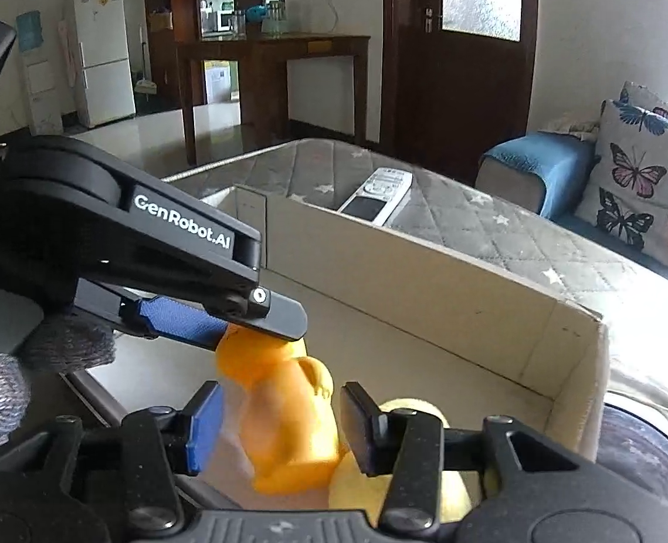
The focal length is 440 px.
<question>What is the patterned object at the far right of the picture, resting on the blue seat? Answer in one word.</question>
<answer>Cushion</answer>
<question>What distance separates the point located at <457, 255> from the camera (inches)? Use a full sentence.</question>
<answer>The point located at <457, 255> lies at roughly 9.9 in from the camera.</answer>
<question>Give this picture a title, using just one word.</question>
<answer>Grasping</answer>
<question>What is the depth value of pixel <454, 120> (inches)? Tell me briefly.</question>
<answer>Pixel <454, 120> appears at a camera distance of 85.7 in.</answer>
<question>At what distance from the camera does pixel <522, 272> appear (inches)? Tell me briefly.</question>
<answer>Along the camera's viewing axis, pixel <522, 272> is 15.0 in out.</answer>
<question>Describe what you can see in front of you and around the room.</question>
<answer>A black gripper with blue pads is reaching into an open, pale box that holds an orange figure and a rounded yellow object. The box sits on or beside a grey quilted surface with a star pattern, where a white handheld device with a dark screen is lying. Behind it are a wooden table, a white fridge, a dark door with a glass pane, and a blue-covered seat with a butterfly cushion.</answer>
